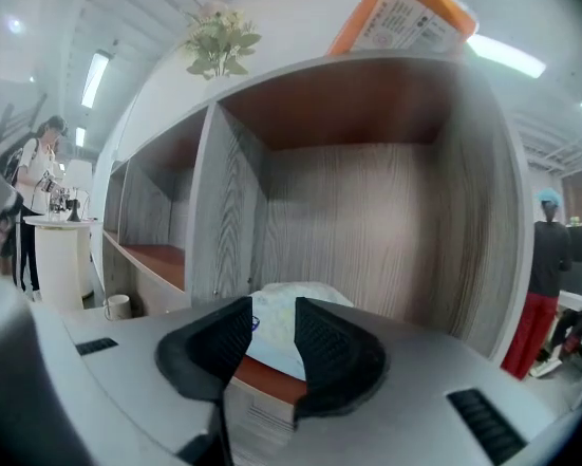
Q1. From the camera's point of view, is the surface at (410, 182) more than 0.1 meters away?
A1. Yes.

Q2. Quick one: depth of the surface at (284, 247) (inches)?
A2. 9.5 inches.

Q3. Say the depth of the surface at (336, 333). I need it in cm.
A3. 6.9 centimeters.

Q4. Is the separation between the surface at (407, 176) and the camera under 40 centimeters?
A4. Yes.

